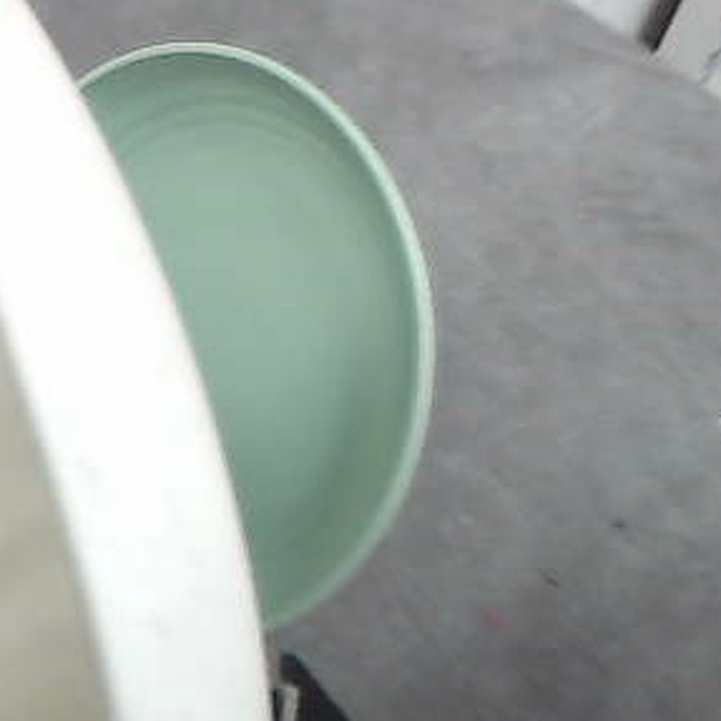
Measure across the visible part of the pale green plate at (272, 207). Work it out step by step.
Actual size ≈ 16.9 cm
Edges: (208, 42), (378, 539)
Size in the image = sqrt((378 - 208)^2 + (539 - 42)^2) = 525 px
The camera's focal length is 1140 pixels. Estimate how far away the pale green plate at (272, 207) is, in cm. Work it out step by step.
Depth = focal length * actual size / size in the image = 1140 * 16.9 / 525 = 36.7 cm
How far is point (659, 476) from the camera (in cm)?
54.3
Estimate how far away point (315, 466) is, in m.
0.384
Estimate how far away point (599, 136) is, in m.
0.741
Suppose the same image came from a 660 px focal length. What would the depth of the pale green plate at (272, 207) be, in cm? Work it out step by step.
Depth = focal length * actual size / size in the image = 660 * 16.9 / 525 = 21.2 cm
